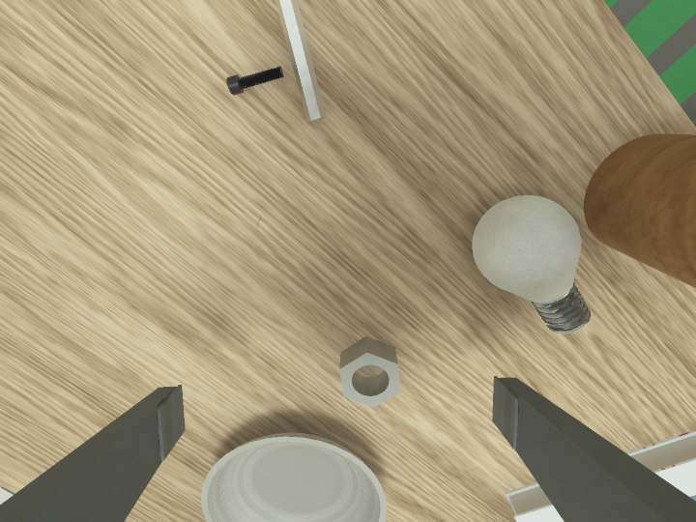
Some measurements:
Input: How far away does point [44, 38] sit from the point where this was shot? In centimeters, please. Format: JSON
Output: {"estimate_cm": 13.4}
Input: Quick one: point [575, 357] or the bolt located at [252, 79], which is farther out from the camera? Format: JSON
Output: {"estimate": "point [575, 357]"}
Input: How far away from the viewer does the nut located at [374, 385] sit? In centimeters, please. Format: JSON
Output: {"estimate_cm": 17.5}
Input: The bowl located at [292, 483] — depth? In centimeters, please. Format: JSON
Output: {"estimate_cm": 20.1}
Input: Where along the depth axis is the bulb located at [534, 257], counting from the camera? In centimeters, please. Format: JSON
Output: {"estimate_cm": 12.2}
